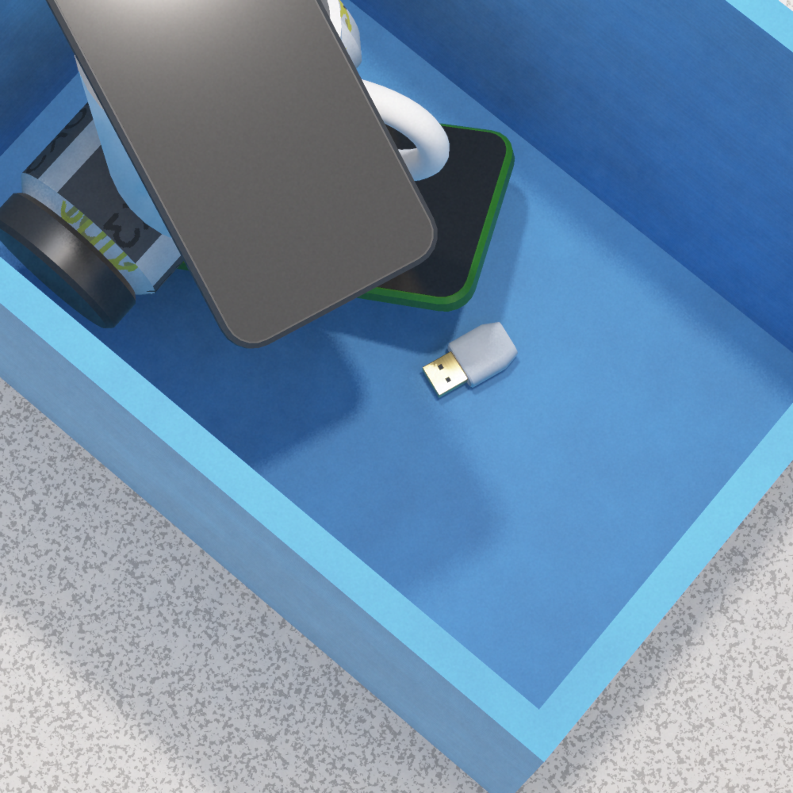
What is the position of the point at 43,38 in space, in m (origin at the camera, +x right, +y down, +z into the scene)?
(-0.123, -0.125, 0.802)

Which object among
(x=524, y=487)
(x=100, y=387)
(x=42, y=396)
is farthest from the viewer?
(x=524, y=487)

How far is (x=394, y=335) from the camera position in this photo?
2.723ft

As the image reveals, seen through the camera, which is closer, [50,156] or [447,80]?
[50,156]

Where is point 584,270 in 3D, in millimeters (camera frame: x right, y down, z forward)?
(68, -46, 836)

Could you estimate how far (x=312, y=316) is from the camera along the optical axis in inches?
26.28

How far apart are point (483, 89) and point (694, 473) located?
158 mm

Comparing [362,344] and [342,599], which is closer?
[342,599]

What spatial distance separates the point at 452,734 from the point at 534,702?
97 mm

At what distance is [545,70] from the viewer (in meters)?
0.772

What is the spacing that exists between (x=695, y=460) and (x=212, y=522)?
20.4 centimetres

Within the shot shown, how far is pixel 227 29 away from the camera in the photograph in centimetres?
66.2

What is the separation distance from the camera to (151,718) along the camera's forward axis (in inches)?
31.59

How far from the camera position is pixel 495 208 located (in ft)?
2.595

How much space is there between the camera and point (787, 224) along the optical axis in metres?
0.731

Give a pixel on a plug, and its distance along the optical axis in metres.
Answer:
(472, 358), 0.818 metres

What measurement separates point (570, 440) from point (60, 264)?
0.194m

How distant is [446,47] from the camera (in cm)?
82.5
